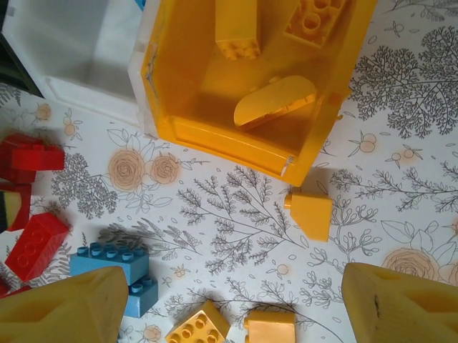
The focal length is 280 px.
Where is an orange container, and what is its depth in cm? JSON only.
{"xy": [229, 139], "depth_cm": 20.3}
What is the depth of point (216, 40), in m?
0.206
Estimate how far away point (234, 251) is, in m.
0.249
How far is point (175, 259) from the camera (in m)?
0.263
